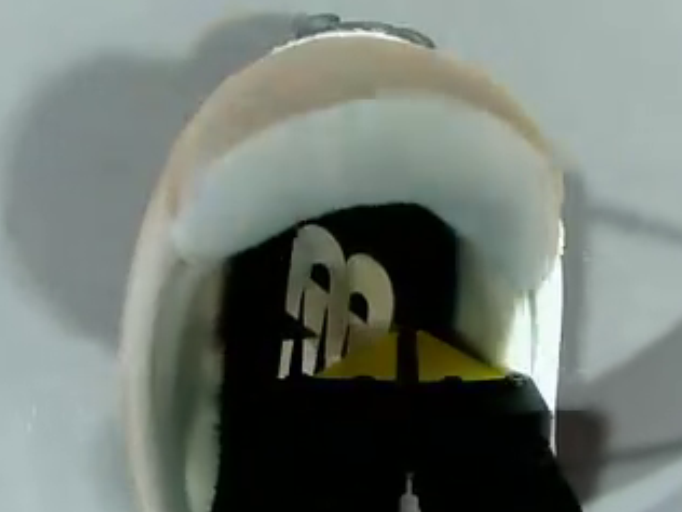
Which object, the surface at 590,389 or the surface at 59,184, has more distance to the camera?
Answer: surface at 590,389
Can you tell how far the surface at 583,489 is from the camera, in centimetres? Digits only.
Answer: 19.0
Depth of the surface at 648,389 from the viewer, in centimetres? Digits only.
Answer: 18.4
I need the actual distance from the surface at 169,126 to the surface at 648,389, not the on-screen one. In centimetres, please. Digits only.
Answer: 24.1
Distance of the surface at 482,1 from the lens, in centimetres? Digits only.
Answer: 14.8
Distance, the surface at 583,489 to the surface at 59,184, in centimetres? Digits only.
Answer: 27.0
